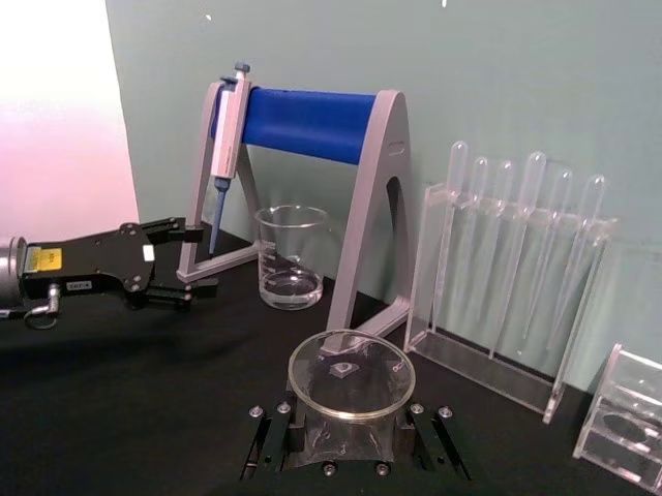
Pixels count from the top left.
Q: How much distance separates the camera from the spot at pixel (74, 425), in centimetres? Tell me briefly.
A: The depth of the spot at pixel (74, 425) is 33.8 cm.
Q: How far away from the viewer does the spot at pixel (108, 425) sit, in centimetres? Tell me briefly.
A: The depth at the spot at pixel (108, 425) is 34.0 cm.
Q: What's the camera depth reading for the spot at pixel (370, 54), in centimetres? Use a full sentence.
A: Relative to the camera, the spot at pixel (370, 54) sits at a depth of 47.2 cm.
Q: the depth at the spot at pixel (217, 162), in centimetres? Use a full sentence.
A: Relative to the camera, the spot at pixel (217, 162) sits at a depth of 49.2 cm.
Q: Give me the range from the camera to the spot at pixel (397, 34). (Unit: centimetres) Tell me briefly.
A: The depth of the spot at pixel (397, 34) is 44.2 cm.
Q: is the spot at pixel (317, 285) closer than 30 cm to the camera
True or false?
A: False.
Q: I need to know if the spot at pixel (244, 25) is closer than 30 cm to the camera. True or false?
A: False.
